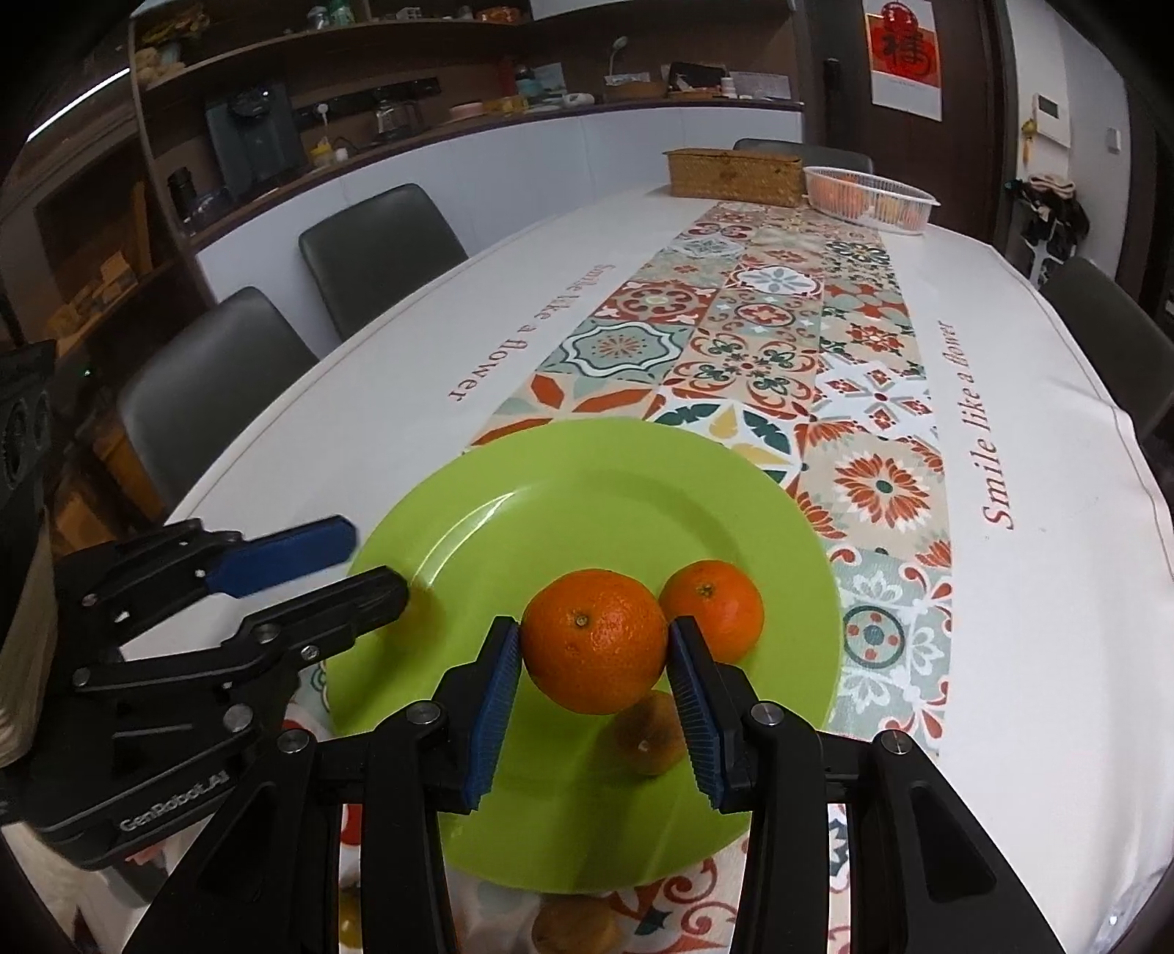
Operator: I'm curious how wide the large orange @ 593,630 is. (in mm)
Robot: 37
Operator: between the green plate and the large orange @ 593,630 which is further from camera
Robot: green plate
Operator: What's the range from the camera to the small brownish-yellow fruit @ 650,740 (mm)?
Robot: 127
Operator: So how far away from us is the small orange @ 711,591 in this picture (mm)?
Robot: 150
